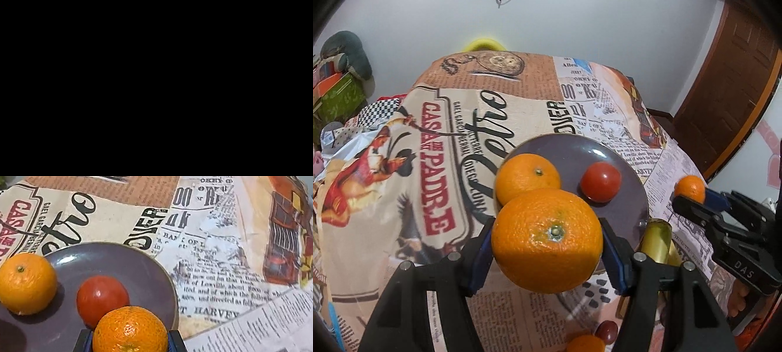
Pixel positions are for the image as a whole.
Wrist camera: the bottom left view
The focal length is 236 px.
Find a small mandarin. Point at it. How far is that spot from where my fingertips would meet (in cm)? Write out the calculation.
Where the fingertips would meet: pixel (129, 344), depth ≈ 12.9 cm
Small mandarin: pixel (130, 342), depth ≈ 9.8 cm
Forward = object depth - fingertip depth = 9.8 - 12.9 = -3.1 cm
Right of the fingertips ≈ 0.0 cm
Down from the fingertips ≈ -1.0 cm
Straight-line distance = sqrt(forward^2 + right^2 + down^2) = sqrt((-3.1)^2 + 0.0^2 + (-1.0)^2) = 3.3 cm
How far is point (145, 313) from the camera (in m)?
0.11
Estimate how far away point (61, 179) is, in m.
0.45
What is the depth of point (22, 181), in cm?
44.4
